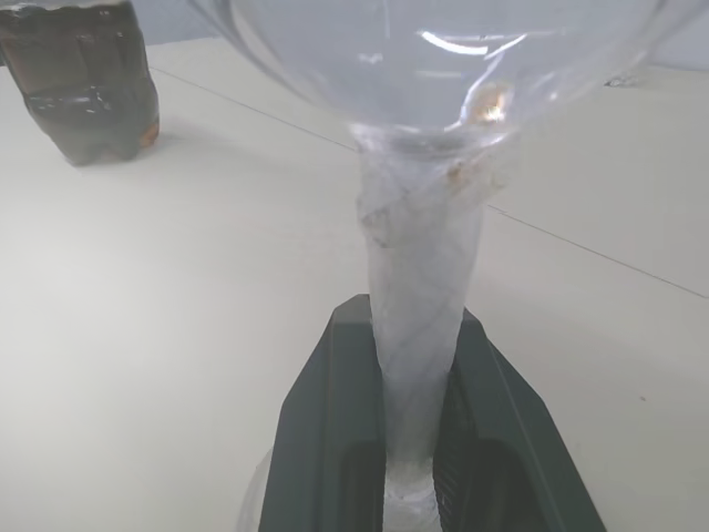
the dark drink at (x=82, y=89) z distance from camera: 28.2 centimetres.
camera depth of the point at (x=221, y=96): 41.9 centimetres.
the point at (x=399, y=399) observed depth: 6.7 centimetres.
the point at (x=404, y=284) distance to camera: 6.2 centimetres.
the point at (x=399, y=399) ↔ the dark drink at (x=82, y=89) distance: 30.8 centimetres.
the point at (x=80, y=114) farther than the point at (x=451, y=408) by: 22.1 centimetres.
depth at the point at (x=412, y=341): 6.4 centimetres.
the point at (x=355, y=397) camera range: 5.9 centimetres.
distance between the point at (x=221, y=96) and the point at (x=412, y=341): 41.3 centimetres.
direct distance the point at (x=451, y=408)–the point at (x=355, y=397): 1.5 centimetres.
